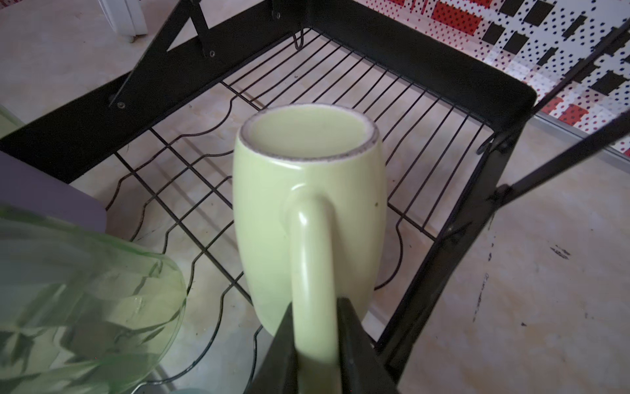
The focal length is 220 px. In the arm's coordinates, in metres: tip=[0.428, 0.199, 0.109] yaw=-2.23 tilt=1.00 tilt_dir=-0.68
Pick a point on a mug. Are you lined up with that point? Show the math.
Mug: pixel (309, 184)
Where the gripper would land if lowered vertically: (316, 318)
Offset right in the picture ≈ -0.004 m
Offset up in the picture ≈ 0.034 m
Picture right, in the arm's axes = (cos(yaw), sin(yaw)) = (cos(-2.23), sin(-2.23)) = (-0.612, -0.790)
Picture up, in the arm's axes = (-sin(yaw), cos(yaw)) = (0.790, -0.612)
Move = offset right × picture right + offset up × picture up = -0.004 × (-0.612, -0.790) + 0.034 × (0.790, -0.612) = (0.029, -0.018) m
New position = tip + move = (0.428, 0.199) + (0.029, -0.018) = (0.457, 0.181) m
Distance to move = √(0.029² + (-0.018)²) = 0.034 m
Lined up (within 0.02 m)? 0.034 ≥ 0.02, so no
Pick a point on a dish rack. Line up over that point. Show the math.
Dish rack: pixel (320, 51)
Where the gripper would land if lowered vertically: (316, 318)
Offset right in the picture ≈ 0.008 m
Offset up in the picture ≈ 0.323 m
Picture right, in the arm's axes = (cos(yaw), sin(yaw)) = (cos(-2.23), sin(-2.23)) = (-0.612, -0.790)
Picture up, in the arm's axes = (-sin(yaw), cos(yaw)) = (0.790, -0.612)
Move = offset right × picture right + offset up × picture up = 0.008 × (-0.612, -0.790) + 0.323 × (0.790, -0.612) = (0.250, -0.204) m
New position = tip + move = (0.428, 0.199) + (0.250, -0.204) = (0.678, -0.005) m
Distance to move = √(0.250² + (-0.204)²) = 0.323 m
Already lined up (within 0.02 m)? 0.323 ≥ 0.02, so no
